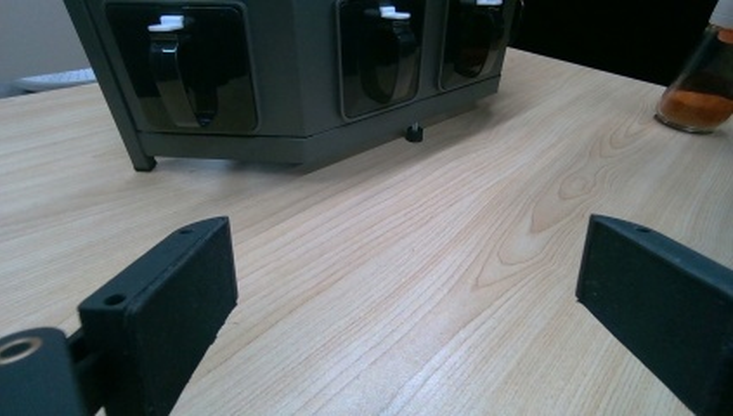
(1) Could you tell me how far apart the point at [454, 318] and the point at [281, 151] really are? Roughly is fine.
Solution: 16 cm
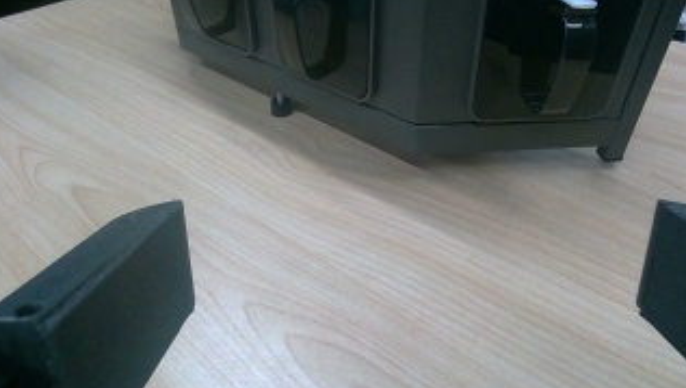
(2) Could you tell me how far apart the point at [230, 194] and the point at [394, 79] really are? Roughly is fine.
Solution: 13 cm
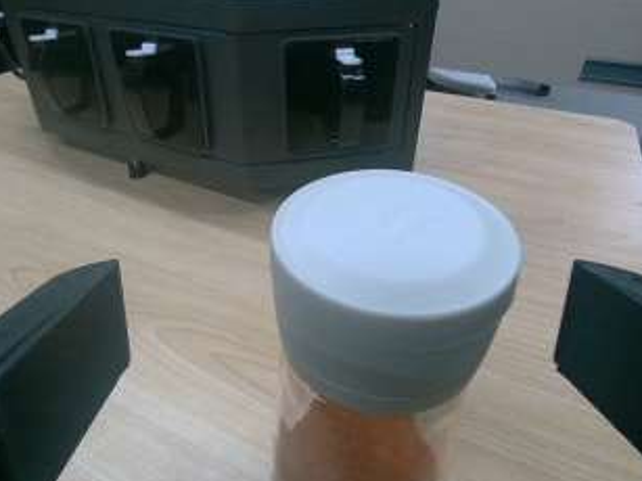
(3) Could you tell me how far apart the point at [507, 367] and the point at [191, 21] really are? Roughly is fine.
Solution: 31 cm
